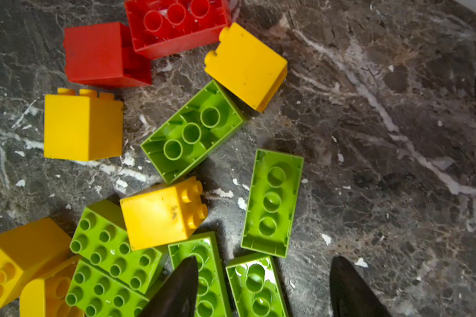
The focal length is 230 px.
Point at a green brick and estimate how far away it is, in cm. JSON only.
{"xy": [277, 168], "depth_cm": 15.6}
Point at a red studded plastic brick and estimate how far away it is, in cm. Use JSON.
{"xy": [178, 18], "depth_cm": 15.4}
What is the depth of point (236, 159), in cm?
17.1
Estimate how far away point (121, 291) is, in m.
0.164
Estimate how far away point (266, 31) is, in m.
0.164
